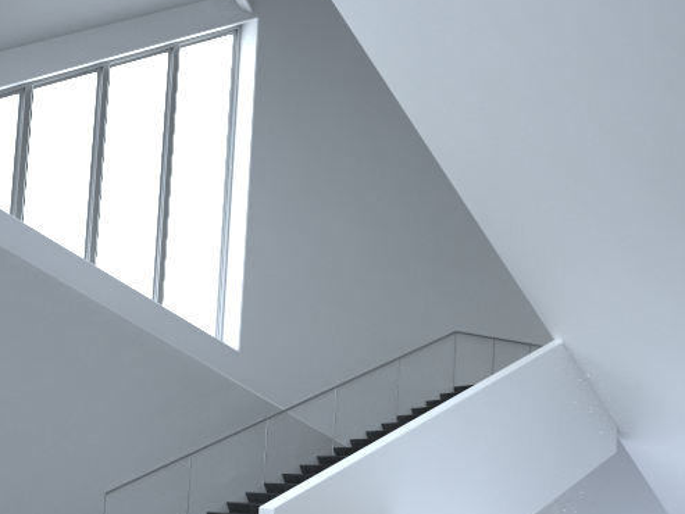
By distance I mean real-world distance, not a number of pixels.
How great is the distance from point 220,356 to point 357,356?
3.05 meters

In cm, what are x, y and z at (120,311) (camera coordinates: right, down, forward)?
(-347, 87, 1949)

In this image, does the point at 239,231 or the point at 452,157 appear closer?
the point at 452,157

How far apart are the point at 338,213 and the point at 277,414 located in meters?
3.94

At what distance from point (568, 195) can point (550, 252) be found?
1766 millimetres

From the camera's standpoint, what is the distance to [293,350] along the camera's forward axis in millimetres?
21624

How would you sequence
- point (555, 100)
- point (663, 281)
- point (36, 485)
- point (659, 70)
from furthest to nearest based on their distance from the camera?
point (36, 485), point (663, 281), point (555, 100), point (659, 70)

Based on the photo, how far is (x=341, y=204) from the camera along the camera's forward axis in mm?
22714

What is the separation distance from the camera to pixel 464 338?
24.5 metres

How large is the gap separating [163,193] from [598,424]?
26.8ft

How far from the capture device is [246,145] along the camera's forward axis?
70.9 ft

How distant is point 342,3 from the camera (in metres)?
14.3

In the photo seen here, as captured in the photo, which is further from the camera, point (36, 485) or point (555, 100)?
point (36, 485)

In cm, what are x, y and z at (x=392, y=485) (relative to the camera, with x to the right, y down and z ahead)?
(58, 267, 1426)

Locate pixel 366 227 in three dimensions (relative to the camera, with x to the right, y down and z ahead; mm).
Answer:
(447, -547, 23051)

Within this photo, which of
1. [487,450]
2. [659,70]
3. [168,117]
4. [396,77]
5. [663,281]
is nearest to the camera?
[659,70]

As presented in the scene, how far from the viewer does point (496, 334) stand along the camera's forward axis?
25.1m

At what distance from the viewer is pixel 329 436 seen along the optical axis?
21935 mm

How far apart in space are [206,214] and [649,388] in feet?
28.6

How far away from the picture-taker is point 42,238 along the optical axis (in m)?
18.8

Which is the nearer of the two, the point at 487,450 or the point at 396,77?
the point at 396,77

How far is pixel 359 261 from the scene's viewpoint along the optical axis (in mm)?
22857

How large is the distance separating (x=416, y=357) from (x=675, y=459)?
23.0 feet
